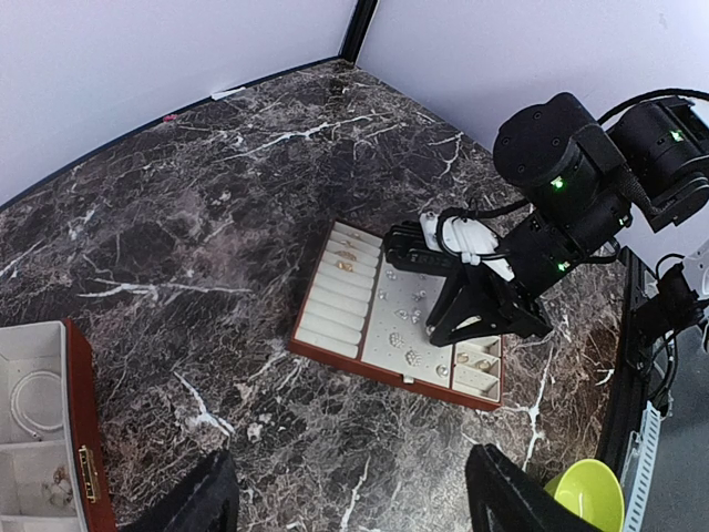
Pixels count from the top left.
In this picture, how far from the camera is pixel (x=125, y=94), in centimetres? About 40.8cm from the camera.
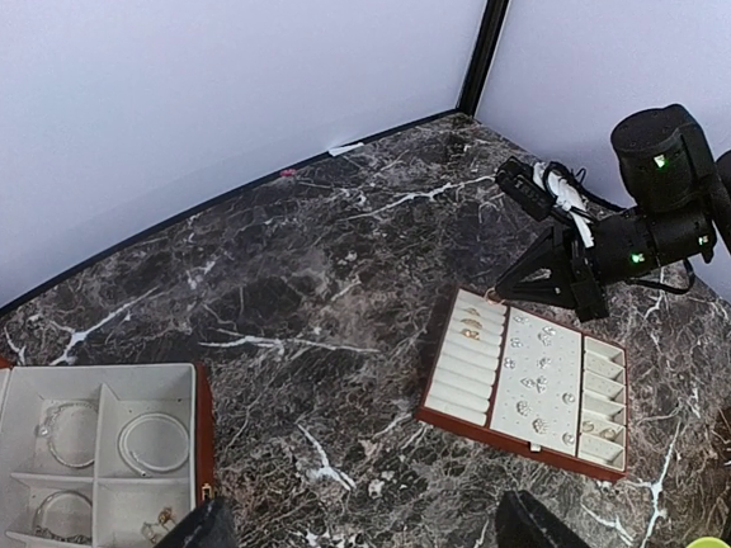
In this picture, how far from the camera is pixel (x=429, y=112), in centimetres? About 80.2cm from the camera.
